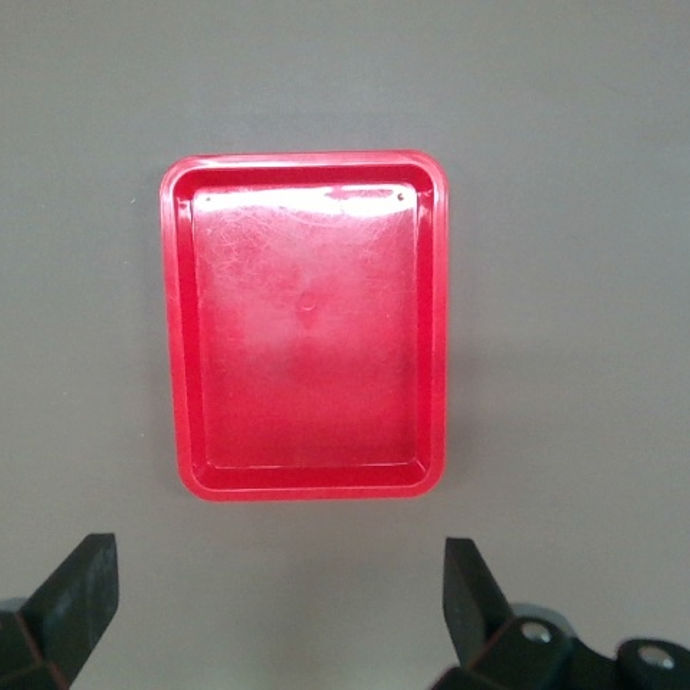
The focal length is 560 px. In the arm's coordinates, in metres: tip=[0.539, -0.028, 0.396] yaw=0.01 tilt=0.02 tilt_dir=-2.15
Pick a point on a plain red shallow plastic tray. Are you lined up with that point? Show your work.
Plain red shallow plastic tray: at (305, 259)
Where the gripper would land: (312, 353)
Error right in the image ~ -0.005 m
Error up in the image ~ 0.094 m
Image right, in the arm's axes = (cos(yaw), sin(yaw)) = (cos(0.01), sin(0.01)) = (1.000, 0.010)
Image up, in the arm's axes = (-sin(yaw), cos(yaw)) = (-0.010, 1.000)
Move = error right * image right + error up * image up = -0.005 * (1.000, 0.010) + 0.094 * (-0.010, 1.000) = (-0.006, 0.094) m
Goal = tip + move = (0.539, -0.028) + (-0.006, 0.094) = (0.533, 0.066) m
Distance to move = sqrt((-0.006)**2 + 0.094**2) = 0.094 m
Lined up (within 0.02 m)? 0.094 >= 0.02, so no
